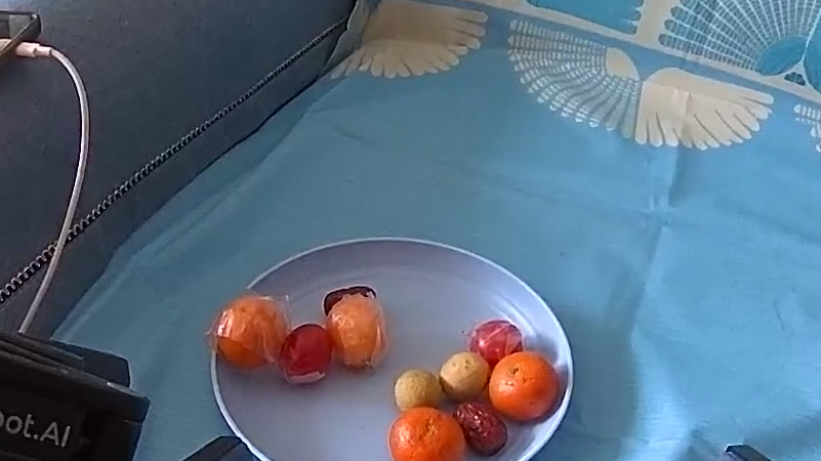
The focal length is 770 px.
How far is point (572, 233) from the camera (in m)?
0.556
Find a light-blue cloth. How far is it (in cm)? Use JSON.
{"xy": [734, 292], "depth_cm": 51.7}
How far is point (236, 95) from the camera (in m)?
0.591
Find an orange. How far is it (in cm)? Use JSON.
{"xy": [426, 441], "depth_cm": 36.6}
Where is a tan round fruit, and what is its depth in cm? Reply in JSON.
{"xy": [466, 376], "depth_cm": 40.7}
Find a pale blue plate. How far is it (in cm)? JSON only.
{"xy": [324, 435], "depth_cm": 38.9}
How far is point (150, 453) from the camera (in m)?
0.365
